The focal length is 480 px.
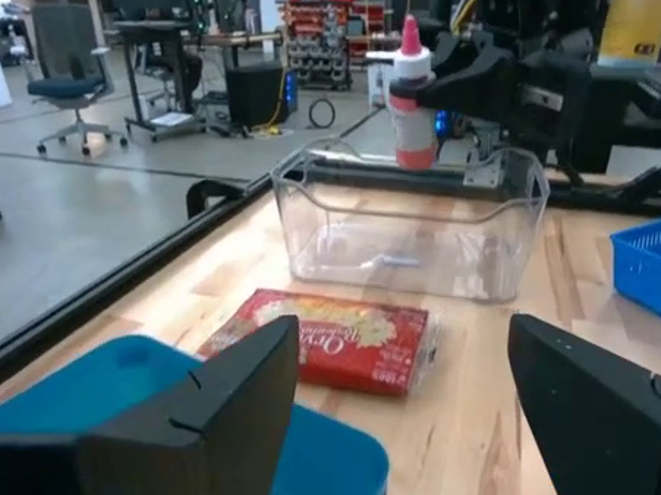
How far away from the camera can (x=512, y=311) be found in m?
0.42

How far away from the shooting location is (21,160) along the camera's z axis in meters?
3.92

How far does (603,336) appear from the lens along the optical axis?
38.1 cm

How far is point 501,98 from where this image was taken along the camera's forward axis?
1.207 ft

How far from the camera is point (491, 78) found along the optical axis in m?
0.36

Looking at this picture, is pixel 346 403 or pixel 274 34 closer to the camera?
pixel 346 403

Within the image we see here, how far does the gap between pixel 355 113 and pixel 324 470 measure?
512.2 centimetres

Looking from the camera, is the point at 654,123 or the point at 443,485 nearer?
the point at 443,485

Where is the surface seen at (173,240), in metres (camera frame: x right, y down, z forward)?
(-0.170, -0.007, 0.531)

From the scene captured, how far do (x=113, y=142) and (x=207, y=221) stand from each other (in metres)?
4.23

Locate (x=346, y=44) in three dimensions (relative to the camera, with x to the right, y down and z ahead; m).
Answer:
(0.190, -2.308, 5.395)

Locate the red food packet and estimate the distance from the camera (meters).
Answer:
(337, 340), 0.354 meters

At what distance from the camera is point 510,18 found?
0.37m

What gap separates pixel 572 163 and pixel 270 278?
791 mm

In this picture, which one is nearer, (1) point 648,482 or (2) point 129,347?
(1) point 648,482

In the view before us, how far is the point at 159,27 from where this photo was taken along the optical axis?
391.8 centimetres

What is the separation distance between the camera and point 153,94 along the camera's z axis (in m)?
5.01

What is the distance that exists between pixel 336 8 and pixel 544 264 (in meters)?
5.38
